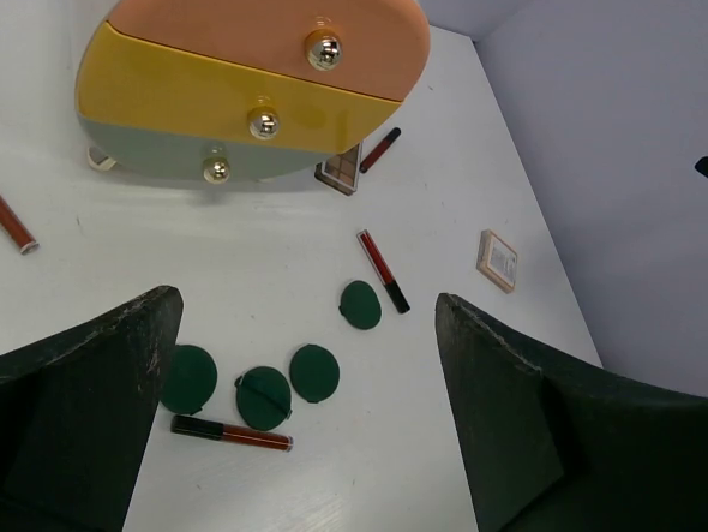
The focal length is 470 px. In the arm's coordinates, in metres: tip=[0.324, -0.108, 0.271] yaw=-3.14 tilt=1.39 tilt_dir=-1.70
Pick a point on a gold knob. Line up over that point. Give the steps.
Gold knob: at (216, 166)
Going straight down, the gripper lands at: (113, 401)
Gap right in the image ≈ 0.028 m
Gap up in the image ≈ 0.176 m
Image right, in the arm's axes = (cos(yaw), sin(yaw)) = (cos(-3.14), sin(-3.14)) = (-1.000, -0.002)
Image up, in the arm's axes = (-sin(yaw), cos(yaw)) = (0.002, -1.000)
Move = gap right · image right + gap up · image up = 0.028 · (-1.000, -0.002) + 0.176 · (0.002, -1.000) = (-0.028, -0.176) m
New position = tip + move = (0.324, -0.108) + (-0.028, -0.176) = (0.296, -0.284) m
Length of the move = √((-0.028)² + (-0.176)²) = 0.178 m
Already lined up (within 0.02 m)? 0.178 ≥ 0.02, so no
